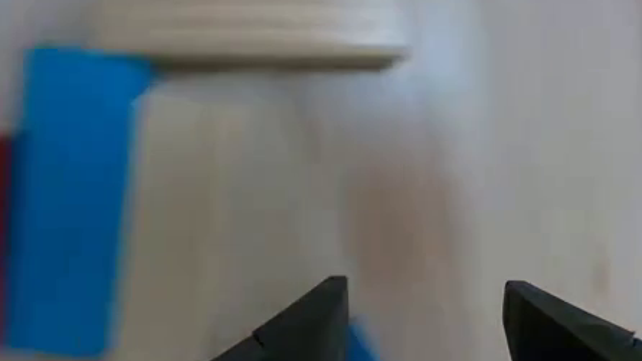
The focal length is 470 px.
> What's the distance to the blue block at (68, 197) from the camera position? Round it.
Somewhere near 11 centimeters.
